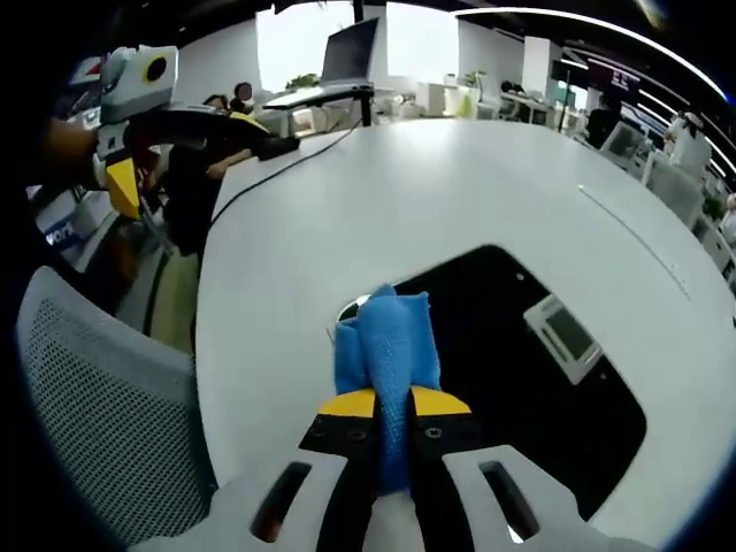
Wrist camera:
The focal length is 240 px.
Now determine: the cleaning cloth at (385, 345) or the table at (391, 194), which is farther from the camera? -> table
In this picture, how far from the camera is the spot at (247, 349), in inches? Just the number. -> 6.0
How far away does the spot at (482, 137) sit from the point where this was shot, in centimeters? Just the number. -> 46.6
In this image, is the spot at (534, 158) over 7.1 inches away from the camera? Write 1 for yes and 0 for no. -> 1
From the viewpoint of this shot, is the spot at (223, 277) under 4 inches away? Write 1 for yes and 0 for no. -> 0
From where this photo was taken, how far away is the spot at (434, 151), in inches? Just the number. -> 15.0
